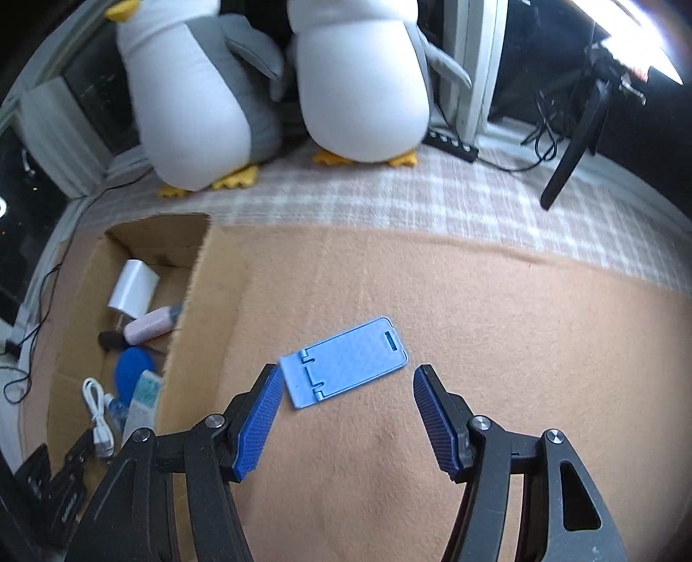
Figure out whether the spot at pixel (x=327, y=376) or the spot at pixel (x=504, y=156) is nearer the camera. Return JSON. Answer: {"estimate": "spot at pixel (x=327, y=376)"}
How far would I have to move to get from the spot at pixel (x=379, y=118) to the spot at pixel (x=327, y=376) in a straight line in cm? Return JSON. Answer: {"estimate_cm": 20.3}
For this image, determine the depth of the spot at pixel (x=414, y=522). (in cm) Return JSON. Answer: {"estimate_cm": 12.3}
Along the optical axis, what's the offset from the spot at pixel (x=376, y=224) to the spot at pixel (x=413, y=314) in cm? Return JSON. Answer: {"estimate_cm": -3.6}
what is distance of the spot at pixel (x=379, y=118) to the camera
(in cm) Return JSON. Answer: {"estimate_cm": 18.2}
